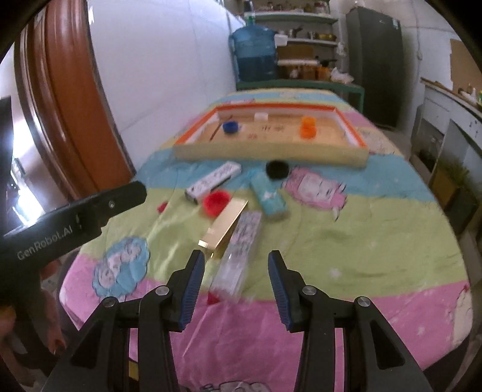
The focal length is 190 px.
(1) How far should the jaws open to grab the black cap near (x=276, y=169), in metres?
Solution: I'd say 0.030 metres.
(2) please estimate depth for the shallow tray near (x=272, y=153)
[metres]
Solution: 0.246 metres.
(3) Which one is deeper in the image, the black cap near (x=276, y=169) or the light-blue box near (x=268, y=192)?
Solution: The black cap is more distant.
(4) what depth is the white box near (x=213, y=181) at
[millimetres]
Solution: It's 225 millimetres away.
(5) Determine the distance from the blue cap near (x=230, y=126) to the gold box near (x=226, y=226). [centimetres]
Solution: Estimated: 24.9 centimetres.
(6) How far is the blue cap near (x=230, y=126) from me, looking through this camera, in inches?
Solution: 13.4 inches or so.
